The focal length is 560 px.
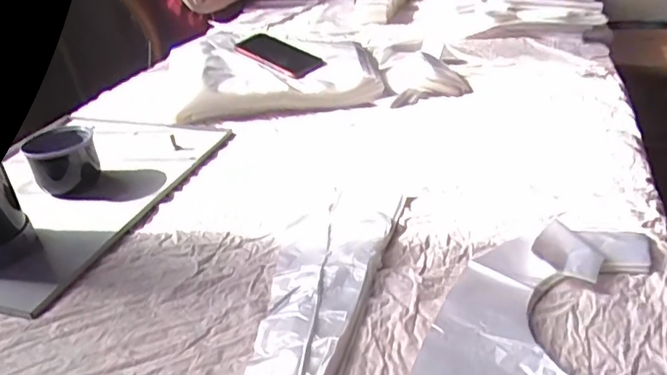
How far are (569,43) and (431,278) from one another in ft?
2.73

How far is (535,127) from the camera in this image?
3.249 feet

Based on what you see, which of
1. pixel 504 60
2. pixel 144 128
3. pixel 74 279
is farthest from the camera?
pixel 504 60

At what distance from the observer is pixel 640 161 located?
0.74 meters

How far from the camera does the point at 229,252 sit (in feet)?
2.07

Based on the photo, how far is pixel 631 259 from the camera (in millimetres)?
550

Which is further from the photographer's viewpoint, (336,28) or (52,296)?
(336,28)

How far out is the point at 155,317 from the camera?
0.55m

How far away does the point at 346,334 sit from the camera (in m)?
0.50

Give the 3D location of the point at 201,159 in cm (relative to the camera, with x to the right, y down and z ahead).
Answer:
(-19.6, -4.2, 83.3)

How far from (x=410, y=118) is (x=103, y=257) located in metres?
0.56

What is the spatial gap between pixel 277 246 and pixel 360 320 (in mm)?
145

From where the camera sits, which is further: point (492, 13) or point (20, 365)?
point (492, 13)

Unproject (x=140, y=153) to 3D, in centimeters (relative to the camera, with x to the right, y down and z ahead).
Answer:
(-30.8, -5.4, 89.5)

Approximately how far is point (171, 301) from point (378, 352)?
21.9 cm

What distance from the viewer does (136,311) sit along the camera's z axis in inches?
21.96

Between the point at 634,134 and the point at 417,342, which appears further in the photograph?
the point at 634,134

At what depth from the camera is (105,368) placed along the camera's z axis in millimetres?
497

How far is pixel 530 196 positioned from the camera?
101.3 centimetres

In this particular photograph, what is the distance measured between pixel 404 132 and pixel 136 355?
0.64m

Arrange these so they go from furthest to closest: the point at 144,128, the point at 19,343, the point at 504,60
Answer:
the point at 504,60, the point at 144,128, the point at 19,343

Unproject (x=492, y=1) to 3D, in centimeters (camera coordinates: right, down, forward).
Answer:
(36.0, -42.1, 126.8)

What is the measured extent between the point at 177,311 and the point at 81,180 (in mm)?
325
